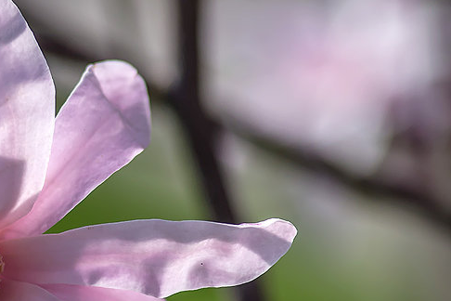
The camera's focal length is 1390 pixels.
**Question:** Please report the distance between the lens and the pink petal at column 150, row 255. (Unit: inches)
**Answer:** 9.8 inches

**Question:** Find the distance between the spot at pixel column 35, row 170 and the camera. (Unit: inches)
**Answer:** 10.0 inches

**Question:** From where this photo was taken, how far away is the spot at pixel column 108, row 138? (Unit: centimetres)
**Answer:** 24.7 centimetres

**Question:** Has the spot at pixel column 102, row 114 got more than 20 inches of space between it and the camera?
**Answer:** no

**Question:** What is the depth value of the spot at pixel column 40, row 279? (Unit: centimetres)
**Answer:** 26.4 centimetres

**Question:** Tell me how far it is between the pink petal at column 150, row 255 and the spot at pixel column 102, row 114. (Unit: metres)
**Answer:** 0.027 metres

